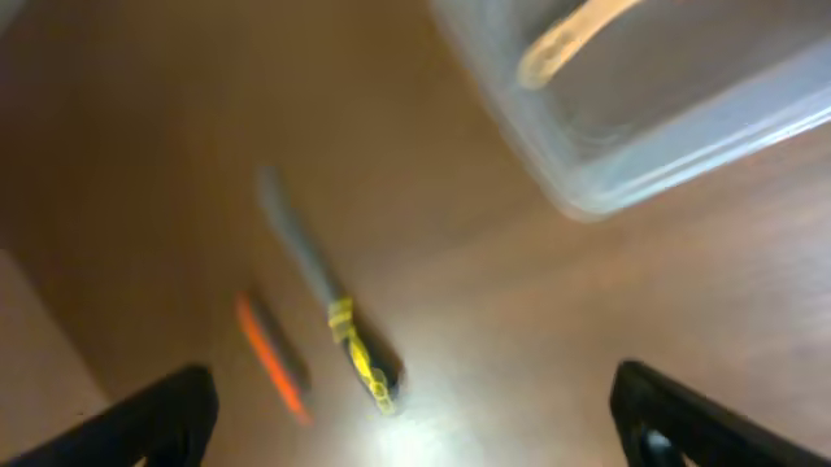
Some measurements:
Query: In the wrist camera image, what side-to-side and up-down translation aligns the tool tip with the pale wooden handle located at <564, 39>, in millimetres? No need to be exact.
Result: 104 mm to the right and 66 mm up to line up with the pale wooden handle located at <564, 39>.
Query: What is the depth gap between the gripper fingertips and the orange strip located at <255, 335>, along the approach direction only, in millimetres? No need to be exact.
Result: The orange strip located at <255, 335>: 284 mm.
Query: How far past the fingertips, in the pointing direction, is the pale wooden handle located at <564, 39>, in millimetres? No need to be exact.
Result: 254 mm along the approach axis.
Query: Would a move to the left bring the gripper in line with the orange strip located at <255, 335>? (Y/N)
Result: Y
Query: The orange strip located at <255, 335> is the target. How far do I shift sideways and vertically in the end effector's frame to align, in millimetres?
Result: The in-plane displacement from the gripper axis to the orange strip located at <255, 335> amounts to 172 mm to the left and 221 mm down.
